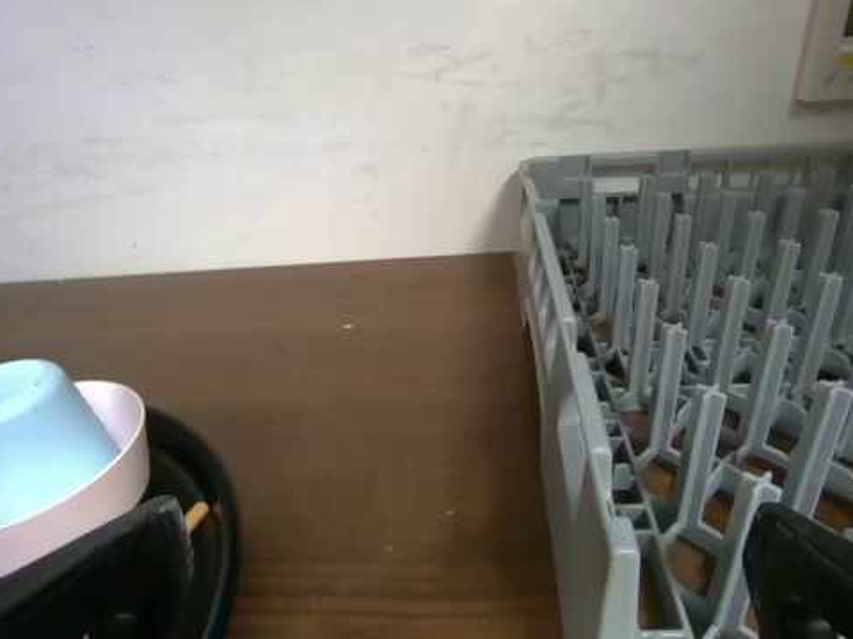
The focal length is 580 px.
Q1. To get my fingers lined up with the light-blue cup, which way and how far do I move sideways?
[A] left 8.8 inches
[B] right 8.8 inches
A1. A

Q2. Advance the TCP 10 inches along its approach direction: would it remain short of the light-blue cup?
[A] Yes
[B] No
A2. B

